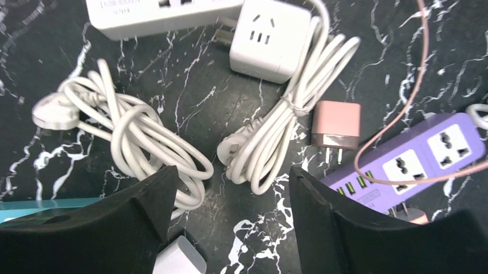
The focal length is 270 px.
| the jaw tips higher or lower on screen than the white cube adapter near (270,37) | Lower |
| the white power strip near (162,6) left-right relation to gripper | Left |
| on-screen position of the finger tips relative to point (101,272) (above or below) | Above |
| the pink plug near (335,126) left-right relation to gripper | Right |
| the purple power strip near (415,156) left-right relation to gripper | Right |
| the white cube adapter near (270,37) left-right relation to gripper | Right |
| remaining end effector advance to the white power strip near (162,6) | 165 mm |
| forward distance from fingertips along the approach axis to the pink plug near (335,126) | 88 mm |
